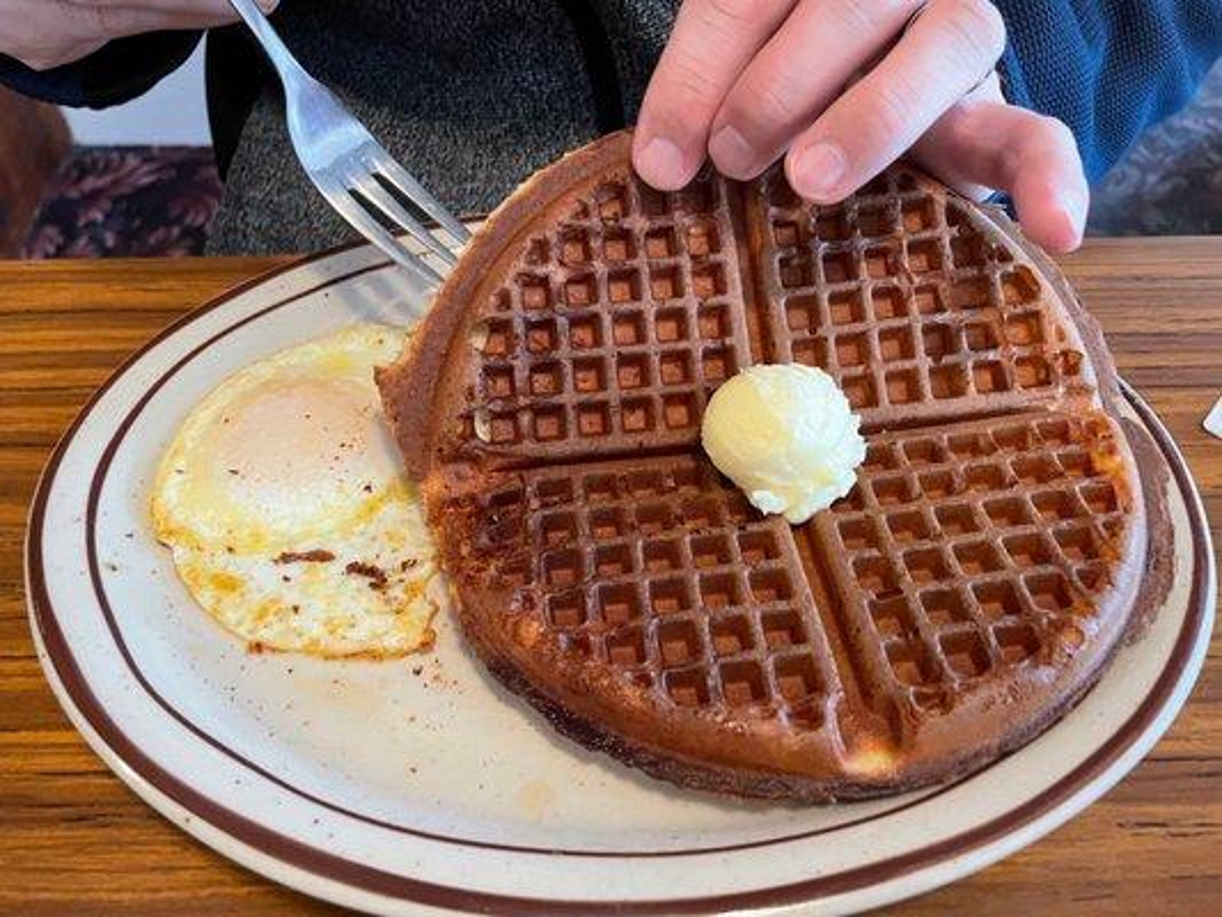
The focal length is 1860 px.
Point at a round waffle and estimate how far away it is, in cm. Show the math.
Location: (743, 588)
Edge pixels: (406, 354), (1149, 601)
Span in pixels = √((1149 − 406)² + (601 − 354)²) = 783 px
True span ≈ 19.2 cm
Distance from the camera = focal length × true span ÷ span in pixels = 1860 × 19.2 ÷ 783 = 45.6 cm
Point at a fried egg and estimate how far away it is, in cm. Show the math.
Location: (301, 505)
Edge pixels: (267, 358), (338, 656)
Span in pixels = √((338 − 267)² + (656 − 358)²) = 306 px
True span ≈ 8.1 cm
Distance from the camera = focal length × true span ÷ span in pixels = 1860 × 8.1 ÷ 306 = 49.2 cm
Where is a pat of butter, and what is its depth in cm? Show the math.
Location: (785, 439)
Edge pixels: (721, 388), (851, 489)
Span in pixels = √((851 − 721)² + (489 − 388)²) = 165 px
True span ≈ 4.0 cm
Distance from the camera = focal length × true span ÷ span in pixels = 1860 × 4.0 ÷ 165 = 45.1 cm
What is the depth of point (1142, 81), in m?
0.597
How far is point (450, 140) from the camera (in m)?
0.603
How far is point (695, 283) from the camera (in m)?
0.478
